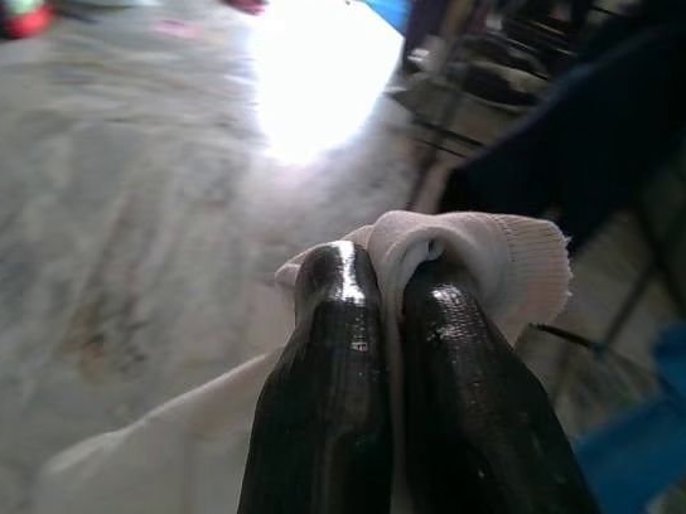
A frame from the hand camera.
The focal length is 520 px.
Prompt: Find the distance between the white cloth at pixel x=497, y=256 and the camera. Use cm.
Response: 8.9 centimetres

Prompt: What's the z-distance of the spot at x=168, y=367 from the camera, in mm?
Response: 868 millimetres

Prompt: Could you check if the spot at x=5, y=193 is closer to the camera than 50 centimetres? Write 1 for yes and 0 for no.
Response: 0

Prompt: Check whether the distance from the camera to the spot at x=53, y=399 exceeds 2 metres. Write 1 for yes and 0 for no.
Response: 0

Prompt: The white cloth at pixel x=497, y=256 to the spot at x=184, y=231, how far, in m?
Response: 1.049 metres

